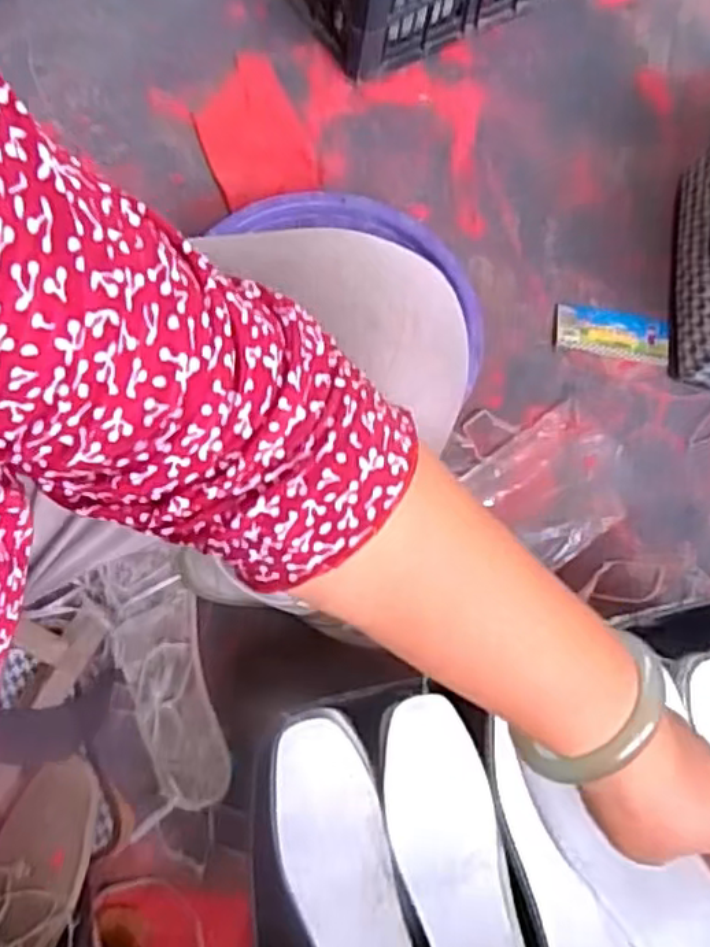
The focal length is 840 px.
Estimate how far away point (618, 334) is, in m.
0.913
